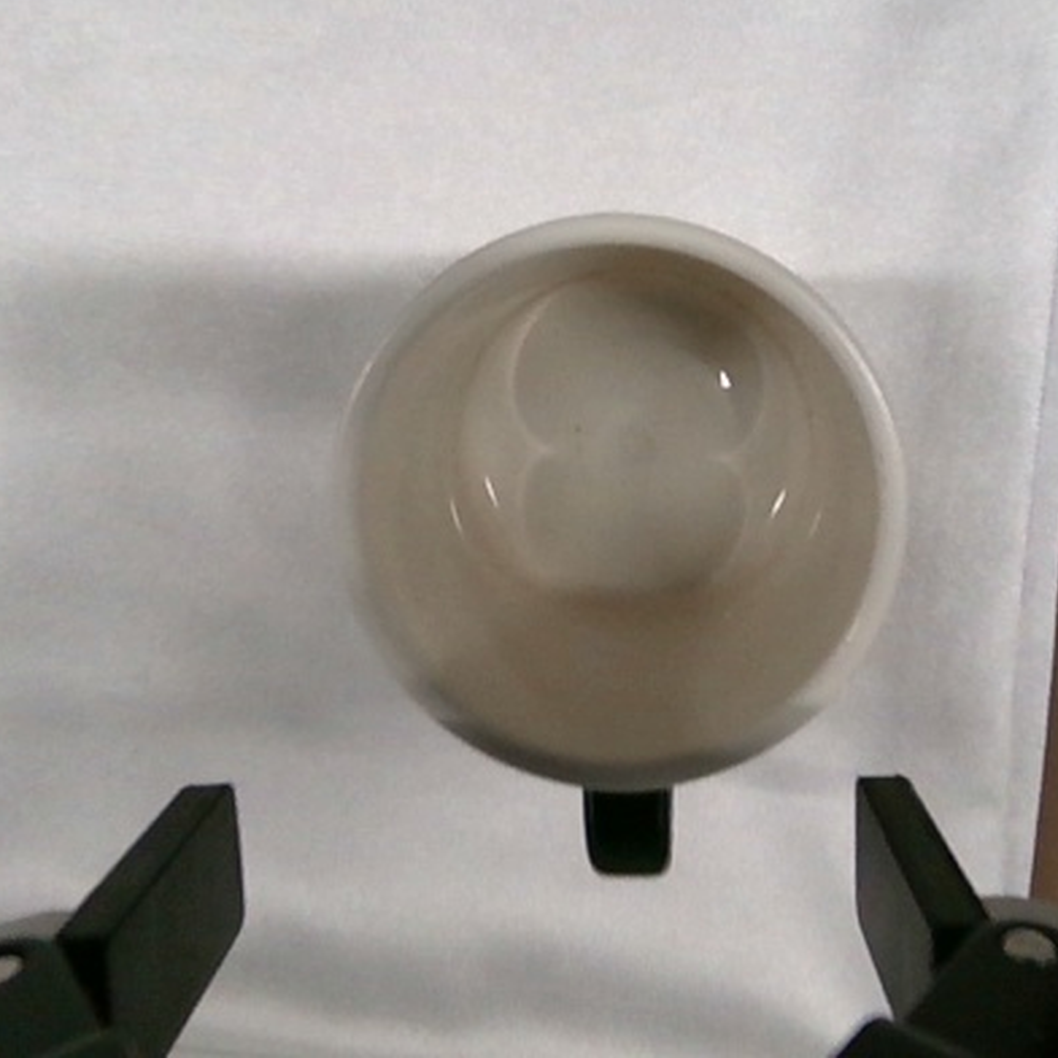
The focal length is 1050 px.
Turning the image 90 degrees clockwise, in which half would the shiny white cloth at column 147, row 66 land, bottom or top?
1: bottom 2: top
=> 2
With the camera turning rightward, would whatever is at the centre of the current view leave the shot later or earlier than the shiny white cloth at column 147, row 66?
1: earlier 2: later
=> 2
